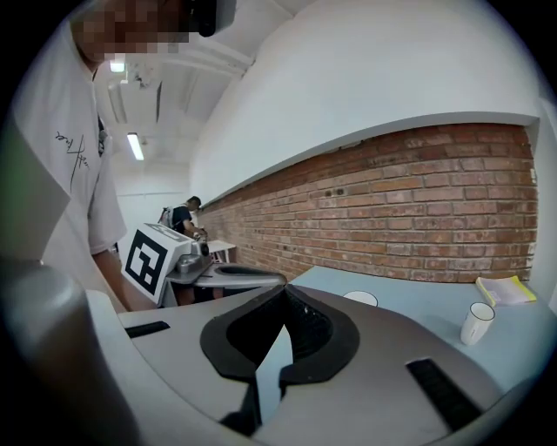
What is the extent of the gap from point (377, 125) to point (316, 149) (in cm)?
30.3

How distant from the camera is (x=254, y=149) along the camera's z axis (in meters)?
0.927

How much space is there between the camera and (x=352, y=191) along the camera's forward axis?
0.613 metres

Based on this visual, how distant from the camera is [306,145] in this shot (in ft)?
1.995

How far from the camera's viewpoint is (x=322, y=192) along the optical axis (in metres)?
0.732

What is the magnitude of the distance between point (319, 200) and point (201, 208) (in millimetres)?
3097

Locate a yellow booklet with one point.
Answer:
[504, 290]

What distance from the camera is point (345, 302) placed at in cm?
7.6

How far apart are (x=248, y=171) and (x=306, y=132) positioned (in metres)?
0.583

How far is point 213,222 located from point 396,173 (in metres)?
2.630

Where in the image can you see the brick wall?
(418,219)

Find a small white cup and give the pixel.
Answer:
(476, 323)

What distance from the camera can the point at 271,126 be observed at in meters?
0.771

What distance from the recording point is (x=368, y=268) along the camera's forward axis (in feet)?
1.920

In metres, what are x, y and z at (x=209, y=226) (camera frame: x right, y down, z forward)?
(-1.628, 0.103, 2.633)

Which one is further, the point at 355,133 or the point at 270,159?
the point at 270,159

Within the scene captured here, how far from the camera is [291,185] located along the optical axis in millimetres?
883

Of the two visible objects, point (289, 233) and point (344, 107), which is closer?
point (344, 107)

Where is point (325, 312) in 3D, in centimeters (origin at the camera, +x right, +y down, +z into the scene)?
(2.3, 5.2, 6.5)

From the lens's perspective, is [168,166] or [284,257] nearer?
[284,257]
